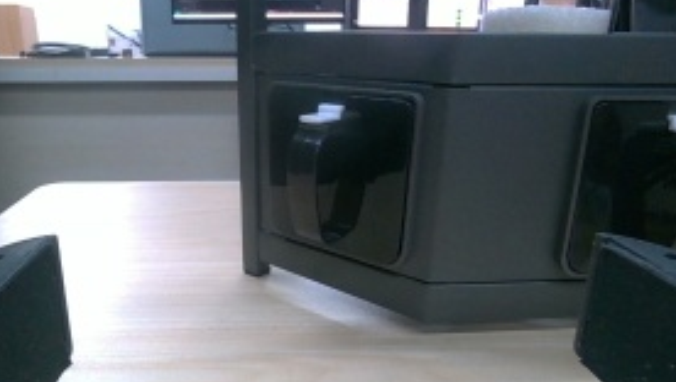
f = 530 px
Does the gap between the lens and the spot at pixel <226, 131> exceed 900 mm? yes
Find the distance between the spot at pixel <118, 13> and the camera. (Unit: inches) 132.8
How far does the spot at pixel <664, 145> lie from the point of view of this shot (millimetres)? 226
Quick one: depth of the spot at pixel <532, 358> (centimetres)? 23.4
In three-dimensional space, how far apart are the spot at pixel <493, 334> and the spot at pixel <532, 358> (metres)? 0.024
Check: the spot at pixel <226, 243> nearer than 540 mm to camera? yes
